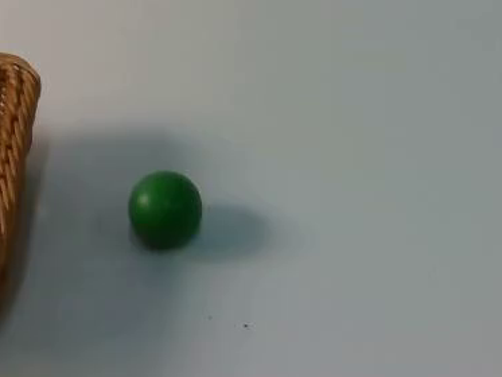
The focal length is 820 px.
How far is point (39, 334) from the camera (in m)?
0.455
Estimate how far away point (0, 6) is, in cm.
67.1
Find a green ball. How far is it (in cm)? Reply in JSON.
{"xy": [166, 205], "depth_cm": 47.0}
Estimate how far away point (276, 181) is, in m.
0.527
